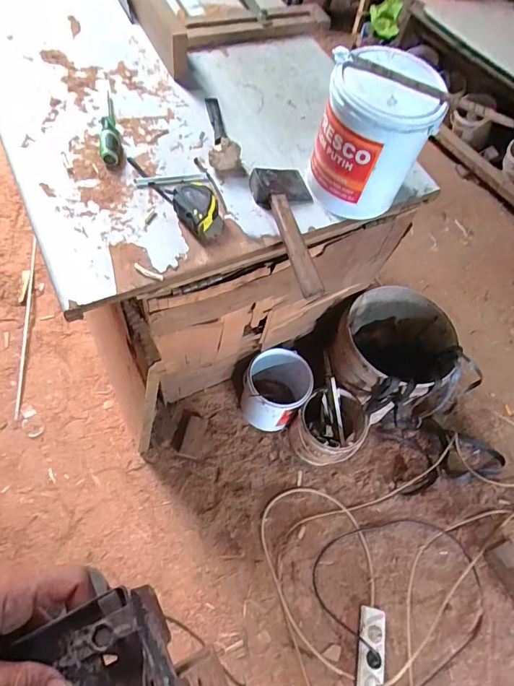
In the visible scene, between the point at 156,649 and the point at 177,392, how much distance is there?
0.967 meters

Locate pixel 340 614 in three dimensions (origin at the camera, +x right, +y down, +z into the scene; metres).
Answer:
(0.212, 0.691, 1.072)

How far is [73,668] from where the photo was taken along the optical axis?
0.257m

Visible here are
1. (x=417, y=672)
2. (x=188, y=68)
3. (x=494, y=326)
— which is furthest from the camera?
(x=494, y=326)

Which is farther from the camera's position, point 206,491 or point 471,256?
point 471,256

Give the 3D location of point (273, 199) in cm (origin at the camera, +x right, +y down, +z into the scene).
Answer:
(2.8, -24.5, 72.1)

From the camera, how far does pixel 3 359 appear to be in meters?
1.344

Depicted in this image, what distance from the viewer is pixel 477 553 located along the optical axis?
117.0 cm

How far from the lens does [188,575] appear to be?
1106mm

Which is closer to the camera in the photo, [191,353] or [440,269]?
[191,353]

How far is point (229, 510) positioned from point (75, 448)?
48.8 cm

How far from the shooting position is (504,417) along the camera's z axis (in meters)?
1.364

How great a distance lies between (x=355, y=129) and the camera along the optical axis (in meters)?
0.591

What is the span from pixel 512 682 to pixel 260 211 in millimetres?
1266

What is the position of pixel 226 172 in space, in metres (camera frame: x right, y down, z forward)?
(-0.055, -0.305, 0.757)

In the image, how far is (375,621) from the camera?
1.054 m

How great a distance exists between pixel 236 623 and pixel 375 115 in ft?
3.751

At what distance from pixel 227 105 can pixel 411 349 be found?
2.567 feet

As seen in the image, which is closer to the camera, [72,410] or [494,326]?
[72,410]

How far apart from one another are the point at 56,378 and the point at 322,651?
3.515 ft

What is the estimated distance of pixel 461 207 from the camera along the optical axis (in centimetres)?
173.6

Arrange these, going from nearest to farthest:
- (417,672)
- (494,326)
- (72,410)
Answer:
(417,672), (72,410), (494,326)

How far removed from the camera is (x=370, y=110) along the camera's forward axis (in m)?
0.565
